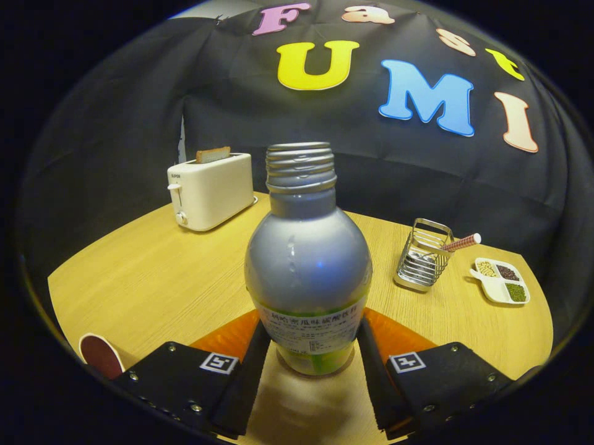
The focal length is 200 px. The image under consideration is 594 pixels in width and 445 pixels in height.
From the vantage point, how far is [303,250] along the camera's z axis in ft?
0.249

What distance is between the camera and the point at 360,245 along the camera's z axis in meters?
0.085

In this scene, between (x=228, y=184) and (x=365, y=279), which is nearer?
(x=365, y=279)

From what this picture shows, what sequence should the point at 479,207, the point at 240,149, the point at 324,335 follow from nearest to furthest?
the point at 324,335 < the point at 479,207 < the point at 240,149

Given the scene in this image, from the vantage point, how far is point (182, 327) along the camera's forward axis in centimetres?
20.4

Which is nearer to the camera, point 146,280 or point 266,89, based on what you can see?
point 146,280

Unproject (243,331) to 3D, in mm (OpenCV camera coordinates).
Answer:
(-35, 77, 105)

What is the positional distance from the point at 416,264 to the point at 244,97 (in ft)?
2.701

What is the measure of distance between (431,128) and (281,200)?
59.2 centimetres

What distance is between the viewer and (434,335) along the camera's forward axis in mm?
177

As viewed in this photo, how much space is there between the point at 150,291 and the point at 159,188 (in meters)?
0.797

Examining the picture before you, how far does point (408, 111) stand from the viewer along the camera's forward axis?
0.430 m

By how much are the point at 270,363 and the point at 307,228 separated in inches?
7.77

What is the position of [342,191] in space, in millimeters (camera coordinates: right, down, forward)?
(140, -111, 614)

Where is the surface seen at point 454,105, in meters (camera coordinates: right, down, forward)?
(0.442, -0.406, 0.351)

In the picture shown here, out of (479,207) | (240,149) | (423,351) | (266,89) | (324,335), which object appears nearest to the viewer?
(423,351)

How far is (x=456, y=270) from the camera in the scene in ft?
0.939

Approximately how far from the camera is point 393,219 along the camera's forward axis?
1.891ft

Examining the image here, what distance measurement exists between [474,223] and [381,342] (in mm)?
620

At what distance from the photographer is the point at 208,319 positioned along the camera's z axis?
22.2cm

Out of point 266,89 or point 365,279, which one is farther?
point 266,89

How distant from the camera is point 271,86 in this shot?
0.565 m
